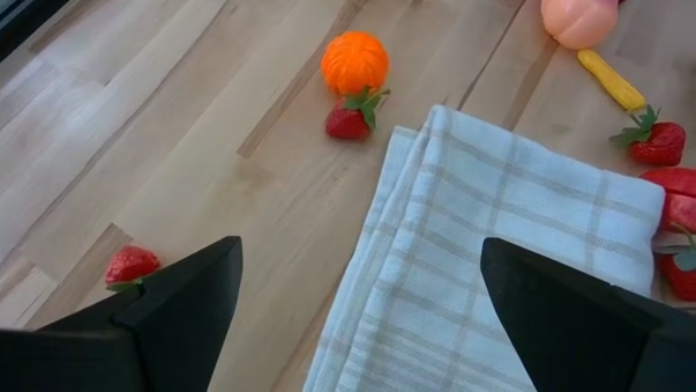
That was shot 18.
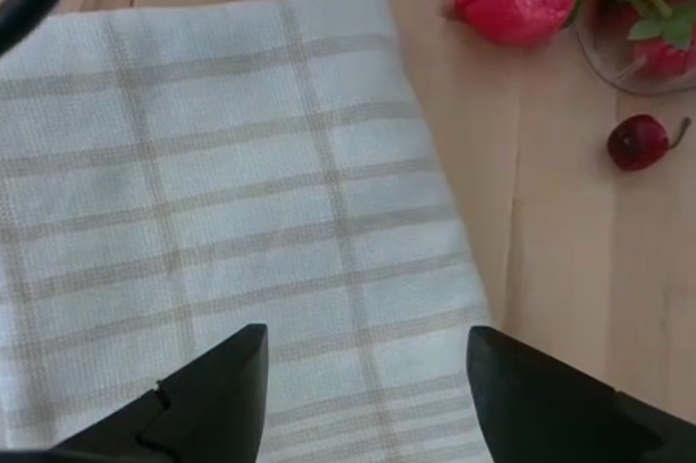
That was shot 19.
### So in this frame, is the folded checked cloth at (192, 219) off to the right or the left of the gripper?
left

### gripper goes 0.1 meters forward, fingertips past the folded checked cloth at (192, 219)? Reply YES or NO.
YES

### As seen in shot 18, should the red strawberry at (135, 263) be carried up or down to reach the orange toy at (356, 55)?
up

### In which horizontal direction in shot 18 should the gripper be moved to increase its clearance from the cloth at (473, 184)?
left

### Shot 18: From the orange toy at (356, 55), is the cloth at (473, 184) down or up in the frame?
down

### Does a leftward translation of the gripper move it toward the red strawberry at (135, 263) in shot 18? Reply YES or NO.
YES

